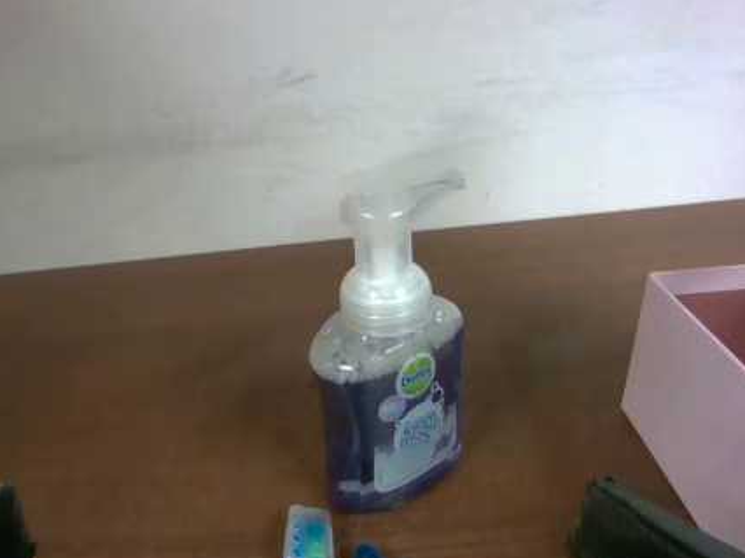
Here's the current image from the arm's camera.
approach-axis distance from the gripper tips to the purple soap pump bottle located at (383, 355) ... 15 centimeters
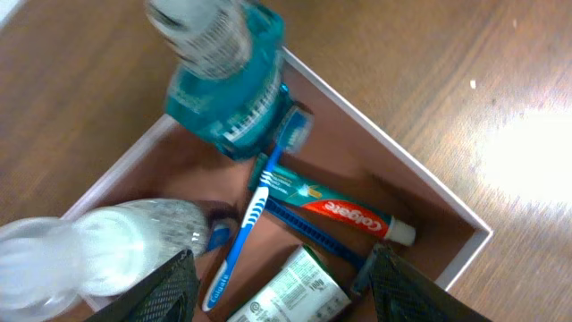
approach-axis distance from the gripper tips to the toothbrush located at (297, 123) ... 14 centimeters
